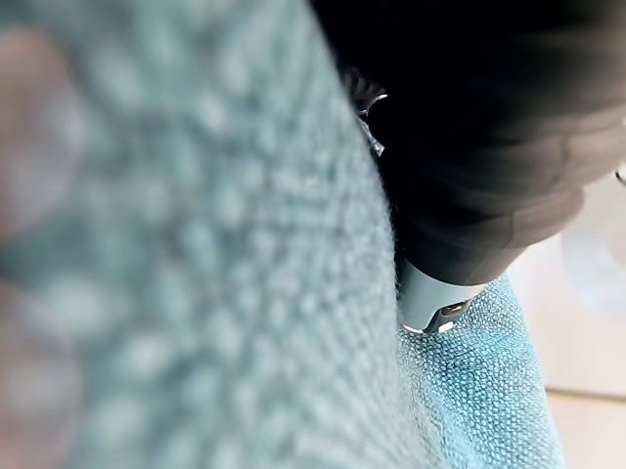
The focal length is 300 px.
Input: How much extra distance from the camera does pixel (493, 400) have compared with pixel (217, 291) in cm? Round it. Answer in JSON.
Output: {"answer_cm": 6}
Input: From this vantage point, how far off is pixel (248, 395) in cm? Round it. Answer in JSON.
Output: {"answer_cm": 4}
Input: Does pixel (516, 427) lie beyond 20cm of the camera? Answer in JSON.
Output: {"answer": false}
